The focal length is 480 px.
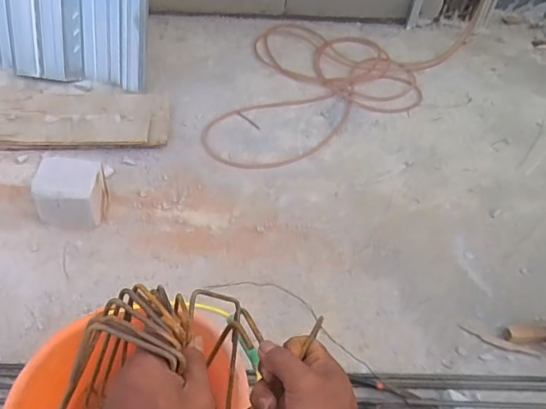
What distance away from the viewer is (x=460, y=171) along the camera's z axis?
1.404m

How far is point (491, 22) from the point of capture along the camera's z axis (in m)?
2.095

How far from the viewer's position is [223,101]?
1558mm

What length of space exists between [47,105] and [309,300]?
3.116 feet

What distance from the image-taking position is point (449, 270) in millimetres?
1152

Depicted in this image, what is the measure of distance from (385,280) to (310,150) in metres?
0.479

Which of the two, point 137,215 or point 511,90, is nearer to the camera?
point 137,215

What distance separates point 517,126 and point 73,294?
1.498 m

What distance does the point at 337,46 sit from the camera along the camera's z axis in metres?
1.879

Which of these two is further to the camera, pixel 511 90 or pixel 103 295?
pixel 511 90

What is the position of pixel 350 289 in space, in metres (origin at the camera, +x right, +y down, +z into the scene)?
(0.174, 0.191, 1.086)

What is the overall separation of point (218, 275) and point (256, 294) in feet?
0.346

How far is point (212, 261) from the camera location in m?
1.104

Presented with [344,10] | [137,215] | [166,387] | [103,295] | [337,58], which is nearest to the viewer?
[166,387]

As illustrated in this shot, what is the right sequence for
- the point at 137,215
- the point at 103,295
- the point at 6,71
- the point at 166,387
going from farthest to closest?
the point at 6,71, the point at 137,215, the point at 103,295, the point at 166,387

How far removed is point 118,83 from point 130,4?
0.881 ft

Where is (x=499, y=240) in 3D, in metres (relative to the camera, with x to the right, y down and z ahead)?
(0.570, 0.092, 1.221)

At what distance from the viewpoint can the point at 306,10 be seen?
6.626 feet

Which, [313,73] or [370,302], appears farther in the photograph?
[313,73]

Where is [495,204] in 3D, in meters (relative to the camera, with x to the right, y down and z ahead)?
(0.641, -0.001, 1.395)

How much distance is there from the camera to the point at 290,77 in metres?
1.683

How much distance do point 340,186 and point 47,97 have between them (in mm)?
892

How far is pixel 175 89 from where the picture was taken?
1550 millimetres
